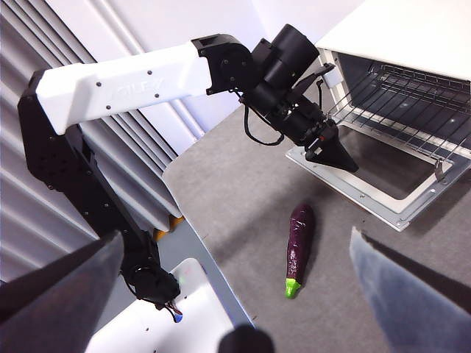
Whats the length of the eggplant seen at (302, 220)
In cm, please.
Approx. 15.7 cm

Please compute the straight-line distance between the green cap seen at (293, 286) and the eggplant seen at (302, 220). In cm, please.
Approx. 11.2 cm

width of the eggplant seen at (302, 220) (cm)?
Approx. 3.9 cm

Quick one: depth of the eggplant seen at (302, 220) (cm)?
Approx. 58.3 cm

